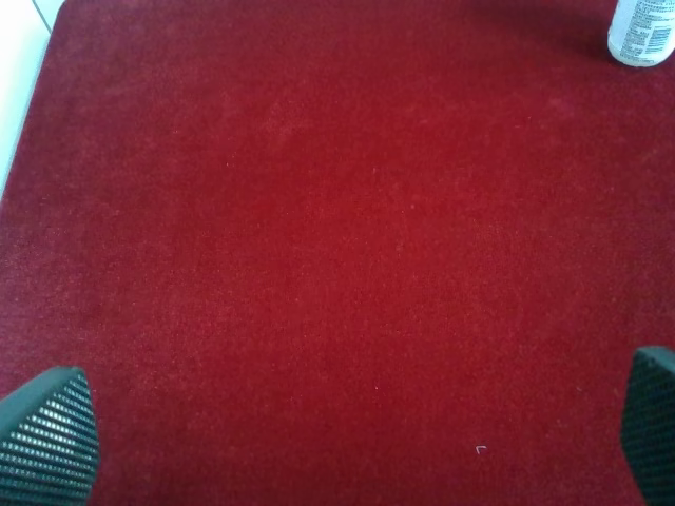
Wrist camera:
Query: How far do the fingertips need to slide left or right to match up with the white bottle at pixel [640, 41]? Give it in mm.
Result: 217 mm to the right
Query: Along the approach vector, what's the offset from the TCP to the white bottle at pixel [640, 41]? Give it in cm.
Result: approximately 38.9 cm
